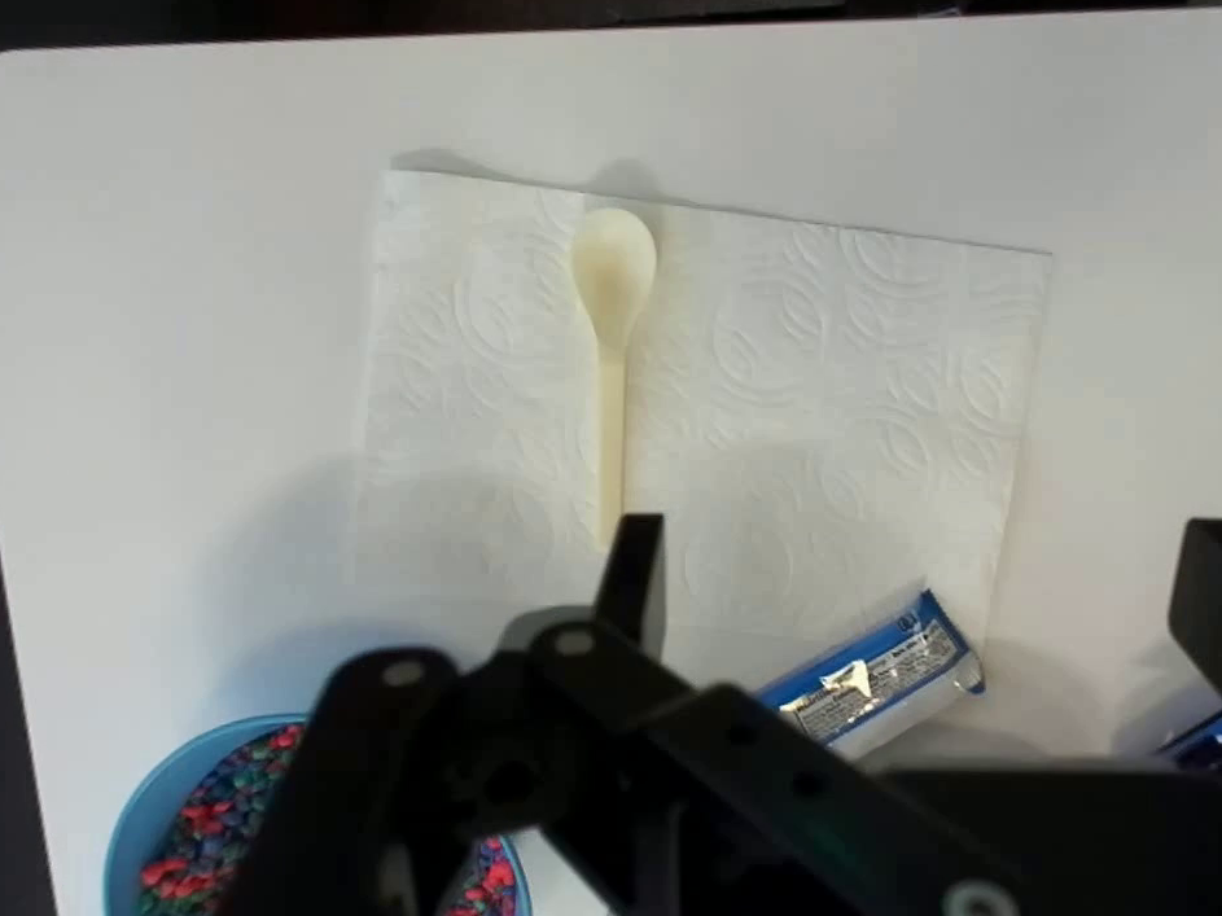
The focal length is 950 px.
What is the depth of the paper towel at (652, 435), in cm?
40.8
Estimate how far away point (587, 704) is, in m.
0.10
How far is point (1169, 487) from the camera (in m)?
0.40
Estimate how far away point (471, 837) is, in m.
0.11
